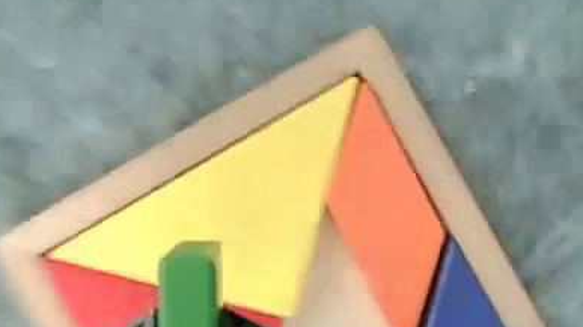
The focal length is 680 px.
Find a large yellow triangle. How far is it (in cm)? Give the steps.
Location: (252, 199)
Edge pixels: (201, 165), (288, 314)
Size in the image = √((288 - 201)² + (314 - 165)²) = 173 px
True size ≈ 4.8 cm
Distance = focal length · true size / size in the image = 680 · 4.8 / 173 = 18.9 cm
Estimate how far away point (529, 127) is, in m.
0.199
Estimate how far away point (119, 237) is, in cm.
18.5
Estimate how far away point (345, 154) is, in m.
0.188
